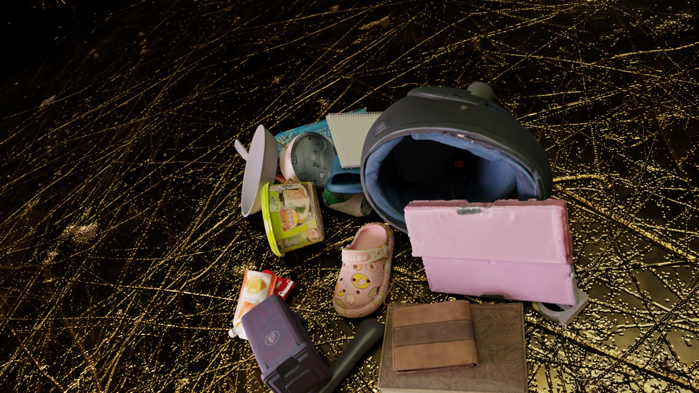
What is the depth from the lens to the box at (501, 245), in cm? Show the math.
Opposite edges: (412, 253), (572, 252)
True size across the view ≈ 23.4 cm
Apparent size = √((572 − 412)² + (253 − 252)²) = 160 px
Focal length ≈ 500 px
Distance from the camera = focal length × true size ÷ apparent size = 500 × 23.4 ÷ 160 = 73.1 cm
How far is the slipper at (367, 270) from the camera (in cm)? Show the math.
Opposite edges: (375, 222), (355, 318)
True size across the view ≈ 17.0 cm
Apparent size = √((375 − 355)² + (318 − 222)²) = 98 px
Distance from the camera = focal length × true size ÷ apparent size = 500 × 17.0 ÷ 98 = 86.7 cm
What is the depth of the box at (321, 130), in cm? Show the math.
Opposite edges: (277, 144), (365, 112)
True size across the view ≈ 21.8 cm
Apparent size = √((365 − 277)² + (144 − 112)²) = 94 px
Distance from the camera = focal length × true size ÷ apparent size = 500 × 21.8 ÷ 94 = 116.0 cm
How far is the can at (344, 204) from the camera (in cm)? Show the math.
Opposite edges: (323, 200), (371, 206)
True size across the view ≈ 9.8 cm
Apparent size = √((371 − 323)² + (206 − 200)²) = 48 px
Distance from the camera = focal length × true size ÷ apparent size = 500 × 9.8 ÷ 48 = 102.1 cm
